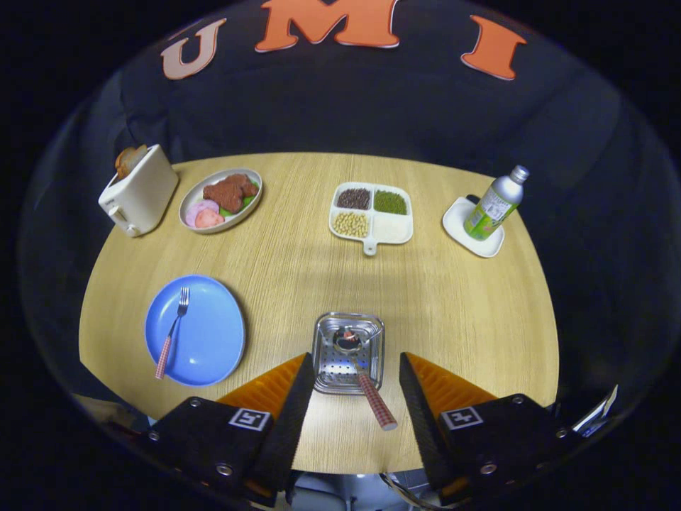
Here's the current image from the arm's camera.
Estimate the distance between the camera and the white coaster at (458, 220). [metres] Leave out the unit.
0.422
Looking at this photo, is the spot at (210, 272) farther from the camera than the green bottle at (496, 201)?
Yes
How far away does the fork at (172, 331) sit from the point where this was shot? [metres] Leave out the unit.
0.291
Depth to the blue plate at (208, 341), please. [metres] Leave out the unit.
0.293
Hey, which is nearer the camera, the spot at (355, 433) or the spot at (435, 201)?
spot at (355, 433)
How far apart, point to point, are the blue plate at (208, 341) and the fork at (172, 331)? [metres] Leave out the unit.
0.079
